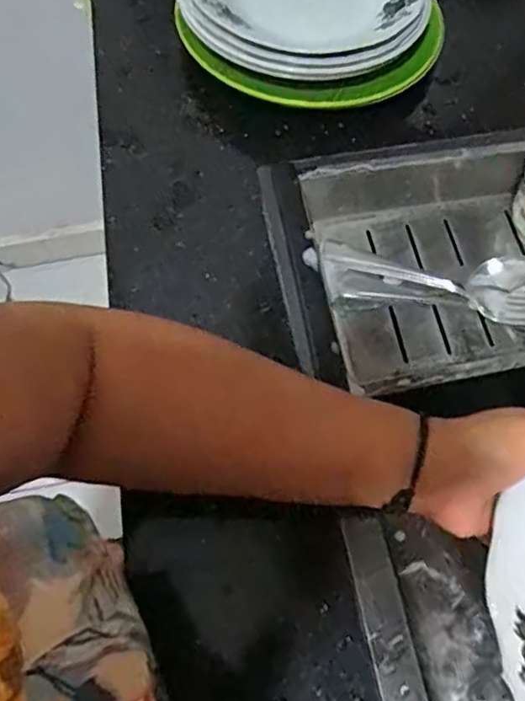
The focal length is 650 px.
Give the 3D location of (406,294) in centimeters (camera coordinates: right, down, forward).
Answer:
(11.8, -4.6, 51.9)

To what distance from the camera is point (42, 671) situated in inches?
9.30

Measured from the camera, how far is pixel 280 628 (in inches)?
15.84

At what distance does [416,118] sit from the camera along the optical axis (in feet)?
1.867

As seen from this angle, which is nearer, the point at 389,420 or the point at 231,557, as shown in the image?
the point at 389,420

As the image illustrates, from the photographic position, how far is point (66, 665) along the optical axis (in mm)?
243

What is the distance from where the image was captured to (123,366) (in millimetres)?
355

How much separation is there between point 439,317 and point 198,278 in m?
0.193

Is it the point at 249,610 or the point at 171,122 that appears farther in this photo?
the point at 171,122

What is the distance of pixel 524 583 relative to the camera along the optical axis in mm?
377

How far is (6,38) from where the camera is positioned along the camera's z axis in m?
1.125

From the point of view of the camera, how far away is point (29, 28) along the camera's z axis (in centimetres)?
109.4

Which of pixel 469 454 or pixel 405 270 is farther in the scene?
pixel 405 270

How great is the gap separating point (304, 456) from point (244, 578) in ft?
0.305

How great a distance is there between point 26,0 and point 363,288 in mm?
832

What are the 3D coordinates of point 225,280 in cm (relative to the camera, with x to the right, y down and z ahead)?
(-2.7, -5.4, 49.0)

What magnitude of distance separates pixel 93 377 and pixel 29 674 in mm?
147

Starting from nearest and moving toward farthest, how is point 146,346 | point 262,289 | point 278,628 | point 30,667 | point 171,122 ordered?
point 30,667, point 146,346, point 278,628, point 262,289, point 171,122

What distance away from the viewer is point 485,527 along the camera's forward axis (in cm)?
38.7

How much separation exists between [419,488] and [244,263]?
8.35 inches

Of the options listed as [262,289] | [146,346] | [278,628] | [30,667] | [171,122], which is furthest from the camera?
[171,122]

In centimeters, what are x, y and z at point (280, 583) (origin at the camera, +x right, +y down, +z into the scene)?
(1.3, 13.1, 41.1)

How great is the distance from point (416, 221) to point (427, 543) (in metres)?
0.289
